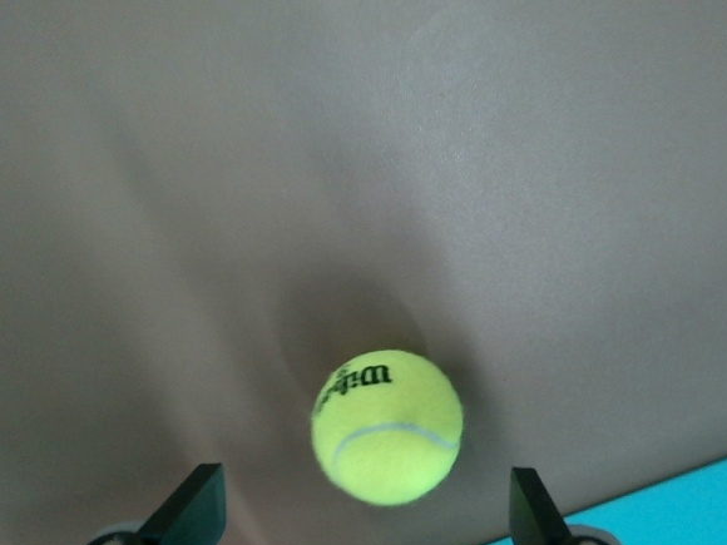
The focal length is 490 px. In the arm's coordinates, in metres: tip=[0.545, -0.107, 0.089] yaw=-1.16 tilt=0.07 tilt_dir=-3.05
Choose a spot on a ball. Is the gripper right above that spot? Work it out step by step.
Ball: at (386, 427)
Where the gripper would land: (375, 453)
Gap right in the picture: about 0.004 m
Gap up in the picture: about 0.009 m
Picture right, in the arm's axes = (cos(yaw), sin(yaw)) = (cos(-1.16), sin(-1.16)) = (0.399, -0.917)
Picture up, in the arm's axes = (-sin(yaw), cos(yaw)) = (0.917, 0.399)
Move = gap right * picture right + gap up * picture up = 0.004 * (0.399, -0.917) + 0.009 * (0.917, 0.399) = (0.010, 0.000) m
Target = tip + move = (0.545, -0.107) + (0.010, 0.000) = (0.555, -0.107) m
Distance to move = sqrt(0.010^2 + 0.000^2) = 0.010 m
Lined up (within 0.02 m)? 0.010 < 0.02, so yes
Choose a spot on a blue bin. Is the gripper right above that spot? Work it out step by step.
Blue bin: at (715, 514)
Where the gripper would land: (375, 453)
Gap right in the picture: about 0.153 m
Gap up in the picture: about -0.050 m
Picture right, in the arm's axes = (cos(yaw), sin(yaw)) = (cos(-1.16), sin(-1.16)) = (0.399, -0.917)
Picture up, in the arm's axes = (-sin(yaw), cos(yaw)) = (0.917, 0.399)
Move = gap right * picture right + gap up * picture up = 0.153 * (0.399, -0.917) + (-0.050) * (0.917, 0.399) = (0.015, -0.160) m
Target = tip + move = (0.545, -0.107) + (0.015, -0.160) = (0.560, -0.267) m
Distance to move = sqrt(0.015^2 + (-0.160)^2) = 0.161 m
Lined up (within 0.02 m)? 0.161 >= 0.02, so no
